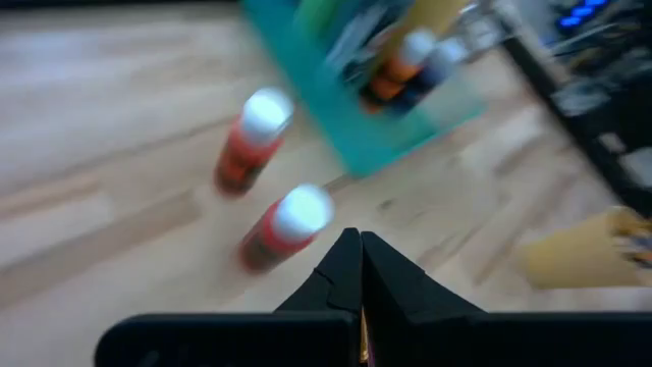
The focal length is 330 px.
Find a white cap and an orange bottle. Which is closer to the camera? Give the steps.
White cap: pixel (304, 210), depth: about 18.1 cm
Orange bottle: pixel (255, 141), depth: about 20.3 cm
Depths: 18.1 < 20.3
Closer to the camera: white cap
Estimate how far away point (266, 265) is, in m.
0.234
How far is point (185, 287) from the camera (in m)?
0.229
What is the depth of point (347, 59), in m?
0.303
